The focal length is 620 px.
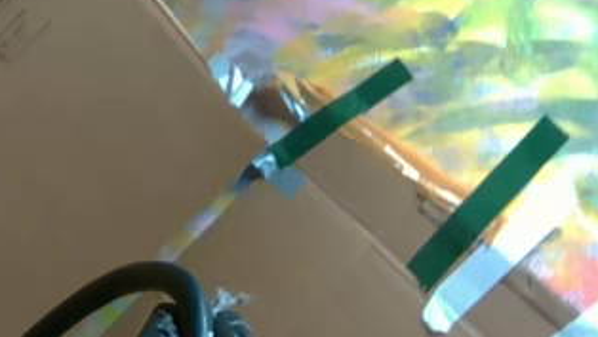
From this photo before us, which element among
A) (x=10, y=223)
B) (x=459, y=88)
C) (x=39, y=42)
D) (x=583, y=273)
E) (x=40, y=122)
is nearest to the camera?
(x=39, y=42)

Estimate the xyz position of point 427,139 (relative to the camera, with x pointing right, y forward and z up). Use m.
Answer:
(0.201, 1.031, 0.048)

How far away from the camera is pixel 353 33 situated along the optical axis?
1.10 meters

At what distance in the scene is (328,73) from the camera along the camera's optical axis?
1.09 m

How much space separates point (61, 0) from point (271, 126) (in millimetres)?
593

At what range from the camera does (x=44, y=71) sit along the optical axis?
1.816 feet

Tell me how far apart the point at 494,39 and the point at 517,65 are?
0.06 meters

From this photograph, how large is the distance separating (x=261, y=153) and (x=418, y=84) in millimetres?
283

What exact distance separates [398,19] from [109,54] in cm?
63.2

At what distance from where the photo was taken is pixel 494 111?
1.03 meters

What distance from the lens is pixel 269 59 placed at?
1114mm

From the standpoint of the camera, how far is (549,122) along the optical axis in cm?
101.0

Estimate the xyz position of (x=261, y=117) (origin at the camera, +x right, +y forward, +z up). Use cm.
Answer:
(-6.7, 108.7, 9.1)

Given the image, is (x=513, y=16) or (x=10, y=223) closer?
(x=10, y=223)

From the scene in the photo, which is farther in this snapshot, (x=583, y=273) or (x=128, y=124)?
(x=583, y=273)

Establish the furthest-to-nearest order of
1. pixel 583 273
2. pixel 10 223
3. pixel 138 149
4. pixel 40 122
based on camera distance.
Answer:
1. pixel 583 273
2. pixel 138 149
3. pixel 10 223
4. pixel 40 122

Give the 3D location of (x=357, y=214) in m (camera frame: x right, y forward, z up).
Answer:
(0.088, 1.016, -0.070)

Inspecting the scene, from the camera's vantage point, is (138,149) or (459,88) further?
(459,88)

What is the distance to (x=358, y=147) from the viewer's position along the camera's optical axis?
1044 millimetres

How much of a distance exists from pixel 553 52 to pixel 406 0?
24.8 centimetres

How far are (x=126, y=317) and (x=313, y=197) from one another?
1.242 ft

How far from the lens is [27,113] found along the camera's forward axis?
574 mm

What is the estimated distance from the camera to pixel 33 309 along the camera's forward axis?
0.84 meters
